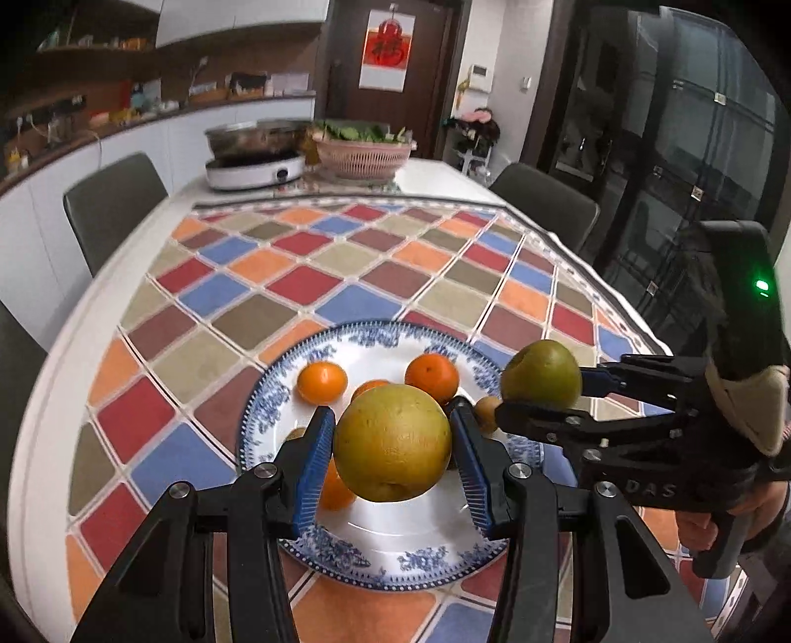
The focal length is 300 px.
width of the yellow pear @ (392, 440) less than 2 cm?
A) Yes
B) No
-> B
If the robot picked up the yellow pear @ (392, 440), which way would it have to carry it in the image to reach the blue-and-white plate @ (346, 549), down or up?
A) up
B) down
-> B
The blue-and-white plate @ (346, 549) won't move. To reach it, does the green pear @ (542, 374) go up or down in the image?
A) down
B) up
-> A
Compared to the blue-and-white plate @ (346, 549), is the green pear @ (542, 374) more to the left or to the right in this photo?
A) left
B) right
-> B
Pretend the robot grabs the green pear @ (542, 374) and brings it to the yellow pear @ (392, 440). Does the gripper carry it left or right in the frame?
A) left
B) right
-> A
